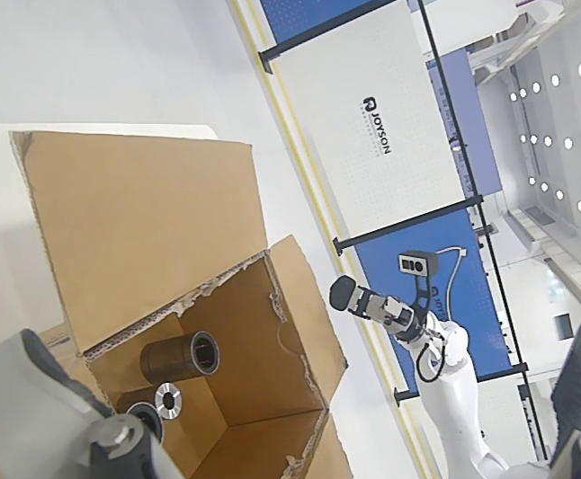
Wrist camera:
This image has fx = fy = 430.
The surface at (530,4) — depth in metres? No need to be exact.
5.7
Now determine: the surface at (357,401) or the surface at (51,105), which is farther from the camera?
surface at (357,401)
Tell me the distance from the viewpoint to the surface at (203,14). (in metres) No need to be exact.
2.7
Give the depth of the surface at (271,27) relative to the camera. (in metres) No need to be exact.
3.2
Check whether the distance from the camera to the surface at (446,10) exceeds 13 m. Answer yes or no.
no
